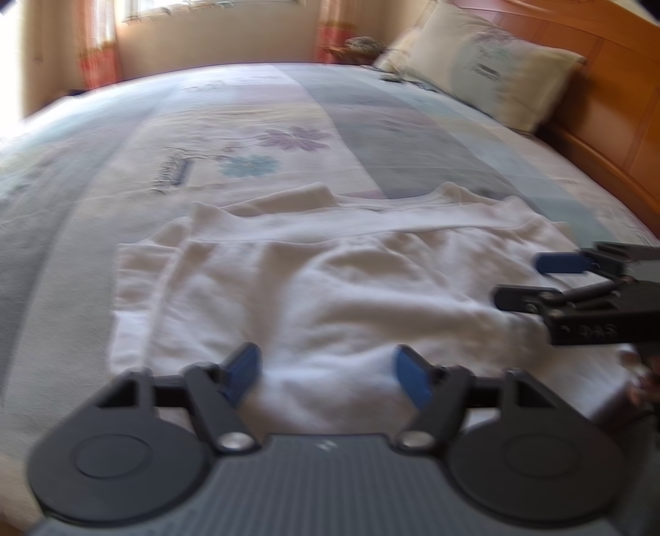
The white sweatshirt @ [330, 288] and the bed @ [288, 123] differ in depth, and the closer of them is the white sweatshirt.
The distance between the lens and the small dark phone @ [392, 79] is 102.7 cm.
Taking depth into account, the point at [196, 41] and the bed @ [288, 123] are 214.4 cm apart.
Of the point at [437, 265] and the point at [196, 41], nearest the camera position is the point at [437, 265].
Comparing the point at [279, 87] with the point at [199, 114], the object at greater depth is the point at [279, 87].
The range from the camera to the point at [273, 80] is 76.7 cm.
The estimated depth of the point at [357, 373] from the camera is 15.3 cm.
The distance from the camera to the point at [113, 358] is 13.3 cm.
